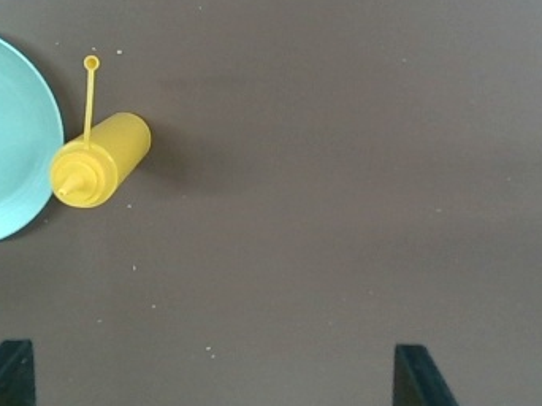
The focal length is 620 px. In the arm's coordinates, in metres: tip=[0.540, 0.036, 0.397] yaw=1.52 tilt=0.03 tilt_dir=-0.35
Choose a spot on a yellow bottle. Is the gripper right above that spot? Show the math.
Yellow bottle: pixel (92, 164)
Going straight down, the gripper lands at: (248, 137)
Error right in the picture: about -0.100 m
Error up in the picture: about 0.006 m, ignoring height (the point only appears below the landing spot because of the viewpoint)
Picture right, in the arm's axes = (cos(yaw), sin(yaw)) = (cos(1.52), sin(1.52)) = (0.051, 0.999)
Picture up, in the arm's axes = (-sin(yaw), cos(yaw)) = (-0.999, 0.051)
Move = error right * picture right + error up * picture up = -0.100 * (0.051, 0.999) + 0.006 * (-0.999, 0.051) = (-0.011, -0.100) m
New position = tip + move = (0.540, 0.036) + (-0.011, -0.100) = (0.529, -0.064) m
Distance to move = sqrt((-0.011)^2 + (-0.100)^2) = 0.101 m
Lined up (within 0.02 m)? 0.101 >= 0.02, so no
